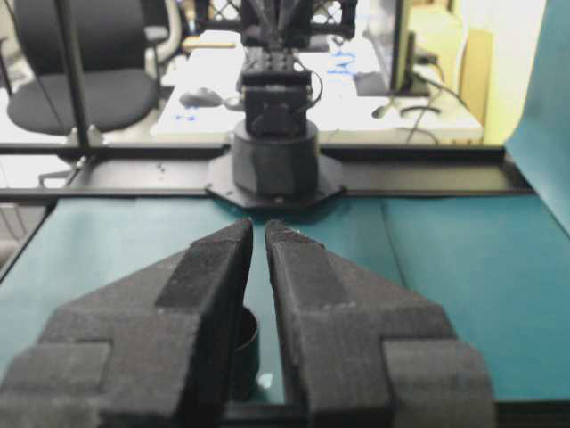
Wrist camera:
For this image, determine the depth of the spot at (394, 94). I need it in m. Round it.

Approx. 1.36 m

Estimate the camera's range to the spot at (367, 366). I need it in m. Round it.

Approx. 0.07 m

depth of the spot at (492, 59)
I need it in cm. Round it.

Approx. 198 cm

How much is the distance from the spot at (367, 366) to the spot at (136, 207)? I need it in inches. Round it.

Approx. 30 in

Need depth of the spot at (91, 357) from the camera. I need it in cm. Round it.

Approx. 7 cm

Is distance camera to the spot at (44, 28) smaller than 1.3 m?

No

